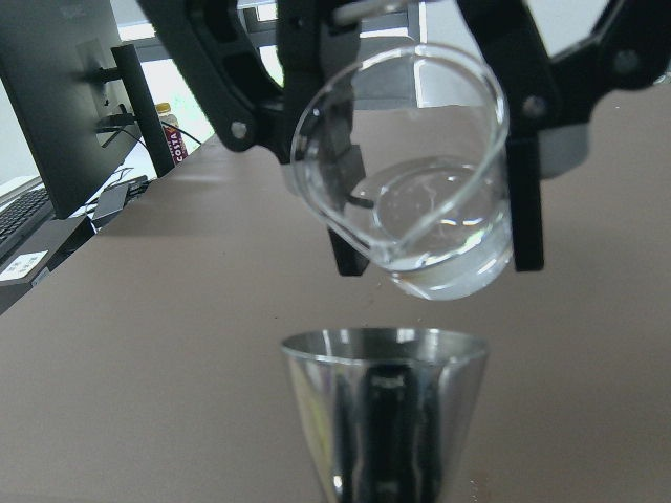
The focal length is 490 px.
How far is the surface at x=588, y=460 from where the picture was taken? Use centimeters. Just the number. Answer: 32
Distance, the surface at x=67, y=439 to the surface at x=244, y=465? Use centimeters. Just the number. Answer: 16
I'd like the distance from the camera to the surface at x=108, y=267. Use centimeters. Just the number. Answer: 64
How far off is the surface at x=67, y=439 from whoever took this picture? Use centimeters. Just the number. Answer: 40
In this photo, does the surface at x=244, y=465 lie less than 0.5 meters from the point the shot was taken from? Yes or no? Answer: yes
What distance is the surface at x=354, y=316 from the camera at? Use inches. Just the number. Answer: 19
